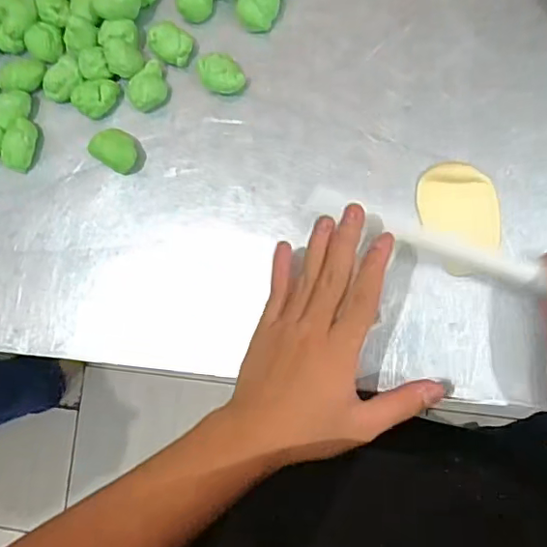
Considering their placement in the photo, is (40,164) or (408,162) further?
(40,164)

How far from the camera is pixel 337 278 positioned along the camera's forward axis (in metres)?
0.35

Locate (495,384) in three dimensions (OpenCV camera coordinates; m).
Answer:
(0.152, 0.076, 0.381)

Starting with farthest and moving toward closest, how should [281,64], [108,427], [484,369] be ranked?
[108,427], [281,64], [484,369]

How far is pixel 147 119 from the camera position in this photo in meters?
0.44

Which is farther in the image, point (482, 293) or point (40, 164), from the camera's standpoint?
point (40, 164)

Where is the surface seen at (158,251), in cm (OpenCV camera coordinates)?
(-9.0, -1.7, 43.2)

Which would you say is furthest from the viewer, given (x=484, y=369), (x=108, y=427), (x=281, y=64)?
(x=108, y=427)

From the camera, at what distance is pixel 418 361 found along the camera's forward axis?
0.39 meters

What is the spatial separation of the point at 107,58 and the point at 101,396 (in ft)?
3.46

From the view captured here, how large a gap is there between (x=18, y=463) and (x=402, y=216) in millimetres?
1318

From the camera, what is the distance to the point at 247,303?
0.41 m

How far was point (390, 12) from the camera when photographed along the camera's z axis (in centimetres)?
42.2

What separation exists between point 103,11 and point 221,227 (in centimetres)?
19.2

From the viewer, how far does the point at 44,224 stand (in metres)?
0.45

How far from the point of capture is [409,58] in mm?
419

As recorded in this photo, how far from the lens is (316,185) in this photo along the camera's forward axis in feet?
1.36

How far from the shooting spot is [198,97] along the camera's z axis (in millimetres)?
442

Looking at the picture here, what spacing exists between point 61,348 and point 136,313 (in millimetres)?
65

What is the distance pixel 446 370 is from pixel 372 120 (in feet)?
0.62

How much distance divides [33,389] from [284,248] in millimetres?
1070

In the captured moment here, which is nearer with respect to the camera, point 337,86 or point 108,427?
point 337,86

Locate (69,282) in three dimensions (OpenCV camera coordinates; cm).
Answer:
(-16.2, 0.7, 44.0)
